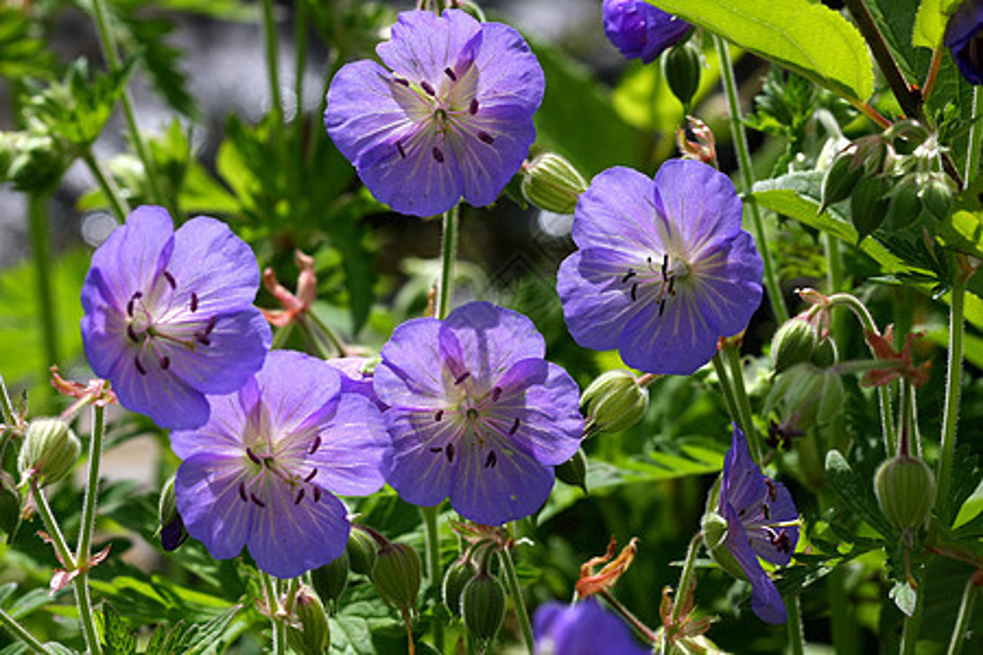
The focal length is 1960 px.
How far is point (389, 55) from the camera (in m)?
0.340
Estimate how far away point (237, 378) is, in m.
0.311
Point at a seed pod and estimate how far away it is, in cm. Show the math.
Location: (905, 490)
Edges: (901, 455), (909, 527)
Apparent size = sqrt((909 - 901)^2 + (527 - 455)^2) = 72 px
Real size: about 1.2 cm
Distance = focal length * real size / apparent size = 1960 * 1.2 / 72 = 32.7 cm
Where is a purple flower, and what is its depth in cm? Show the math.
Location: (173, 315)
Edges: (164, 210), (182, 429)
Apparent size = sqrt((182 - 164)^2 + (429 - 210)^2) = 220 px
Real size: about 3.6 cm
Distance = focal length * real size / apparent size = 1960 * 3.6 / 220 = 32.1 cm
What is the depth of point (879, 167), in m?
0.312
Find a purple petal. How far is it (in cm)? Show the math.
Location: (354, 448)
Edges: (348, 494), (359, 396)
Apparent size = sqrt((359 - 348)^2 + (494 - 396)^2) = 99 px
Real size: about 1.6 cm
Distance = focal length * real size / apparent size = 1960 * 1.6 / 99 = 31.7 cm
